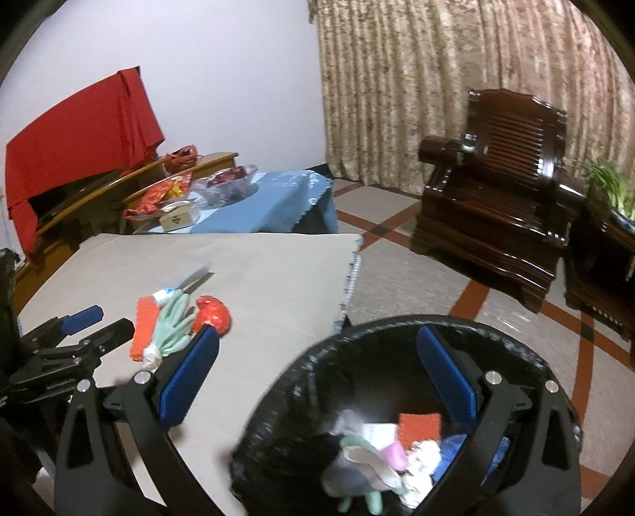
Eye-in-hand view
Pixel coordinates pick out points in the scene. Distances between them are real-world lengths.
Input: Next, the distance between the spot at pixel (x=304, y=101) and the spot at pixel (x=353, y=350).
Output: about 8.1 feet
Input: How far does the spot at pixel (x=372, y=229) lie from the point of view of this shot?
Output: about 5.1 feet
Input: The spot at pixel (x=185, y=287) and the spot at pixel (x=372, y=229): distance?
Output: about 4.3 feet
Input: What's the range from the camera to the spot at pixel (x=304, y=101)?
Output: about 6.8 feet
Input: what depth is the spot at pixel (x=312, y=101) at
Output: about 7.0 feet
